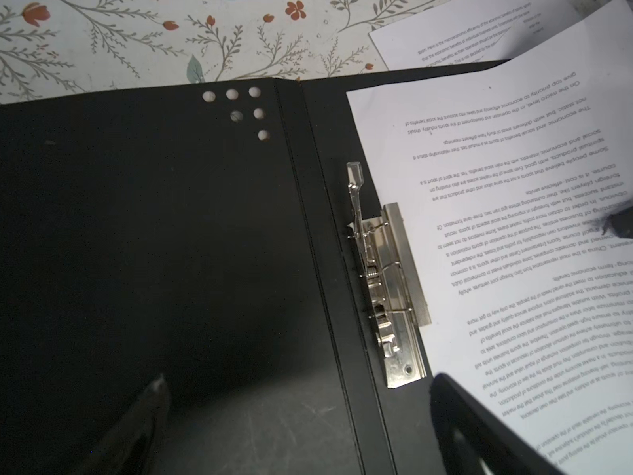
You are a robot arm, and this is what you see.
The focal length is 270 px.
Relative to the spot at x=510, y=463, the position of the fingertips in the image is higher.
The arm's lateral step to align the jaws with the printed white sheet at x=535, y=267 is 7.0 in to the right.
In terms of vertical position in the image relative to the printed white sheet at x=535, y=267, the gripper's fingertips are further down.
